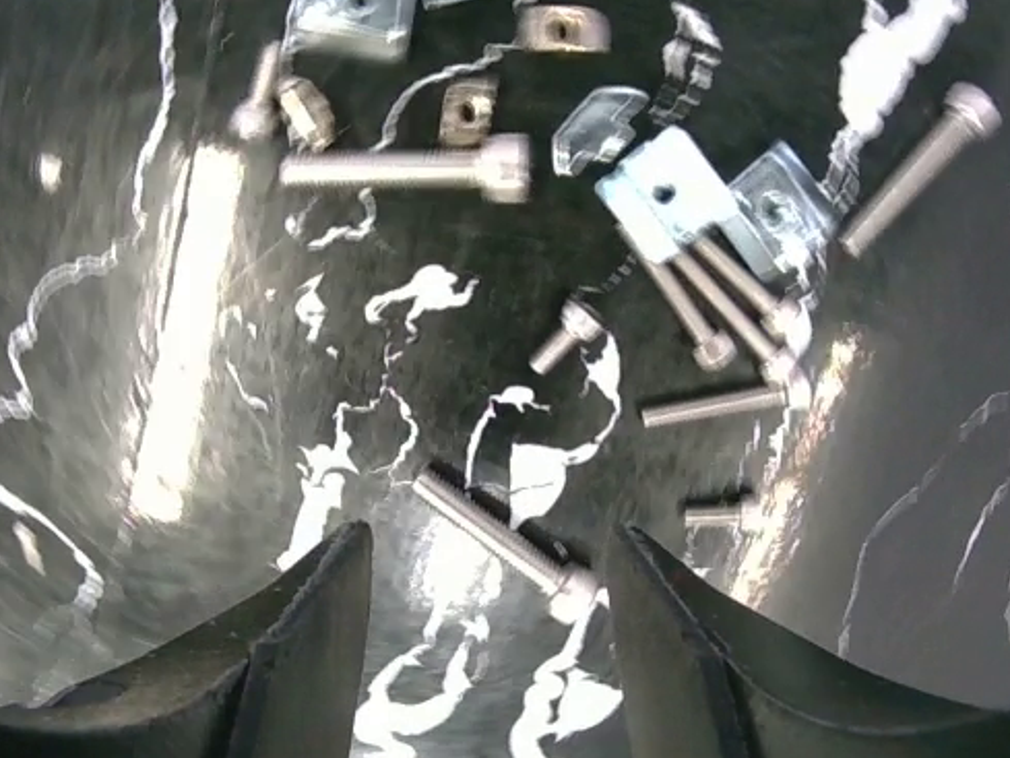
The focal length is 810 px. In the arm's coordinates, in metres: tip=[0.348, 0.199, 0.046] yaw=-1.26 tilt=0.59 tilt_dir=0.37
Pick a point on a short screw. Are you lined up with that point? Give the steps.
Short screw: at (581, 325)
Where the gripper would land: (494, 476)
Error right in the image ≈ 0.019 m
Error up in the image ≈ 0.036 m
Image right, in the arm's axes = (cos(yaw), sin(yaw)) = (cos(-1.26), sin(-1.26)) = (0.306, -0.952)
Image up, in the arm's axes = (-sin(yaw), cos(yaw)) = (0.952, 0.306)
Move = error right × image right + error up × image up = 0.019 × (0.306, -0.952) + 0.036 × (0.952, 0.306) = (0.040, -0.007) m
Target = tip + move = (0.348, 0.199) + (0.040, -0.007) = (0.388, 0.192) m
Length of the move = √(0.040² + (-0.007)²) = 0.041 m
Lined up (within 0.02 m)? 0.041 ≥ 0.02, so no
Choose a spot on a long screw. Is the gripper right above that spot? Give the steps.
Long screw: at (554, 577)
Where the gripper would land: (494, 476)
Error right in the image ≈ 0.014 m
Error up in the image ≈ -0.025 m
Image right, in the arm's axes = (cos(yaw), sin(yaw)) = (cos(-1.26), sin(-1.26)) = (0.306, -0.952)
Image up, in the arm's axes = (-sin(yaw), cos(yaw)) = (0.952, 0.306)
Move = error right × image right + error up × image up = 0.014 × (0.306, -0.952) + (-0.025) × (0.952, 0.306) = (-0.020, -0.021) m
Target = tip + move = (0.348, 0.199) + (-0.020, -0.021) = (0.328, 0.178) m
Length of the move = √((-0.020)² + (-0.021)²) = 0.029 m
Lined up (within 0.02 m)? 0.029 ≥ 0.02, so no
